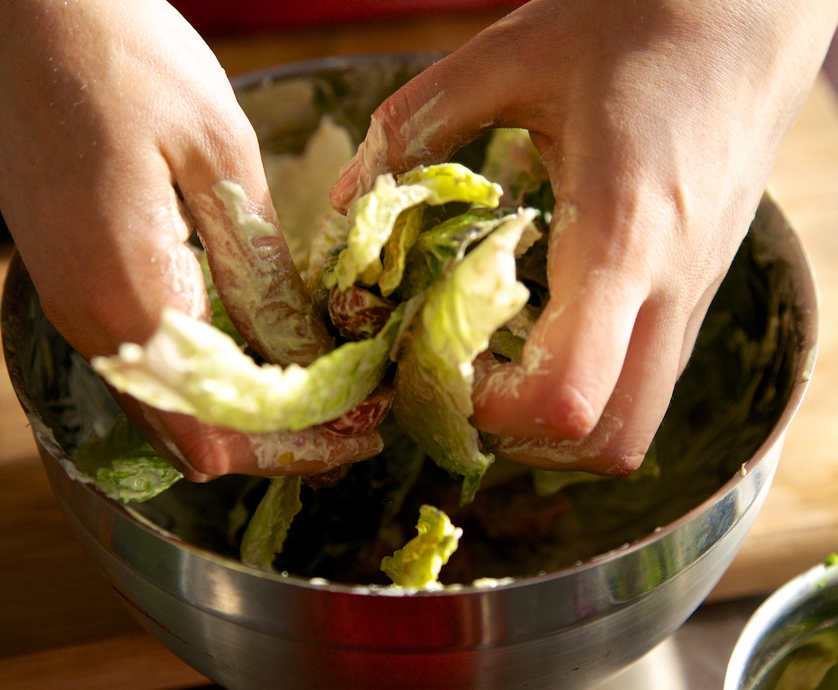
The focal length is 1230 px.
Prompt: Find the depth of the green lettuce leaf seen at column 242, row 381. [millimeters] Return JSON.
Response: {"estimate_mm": 369}

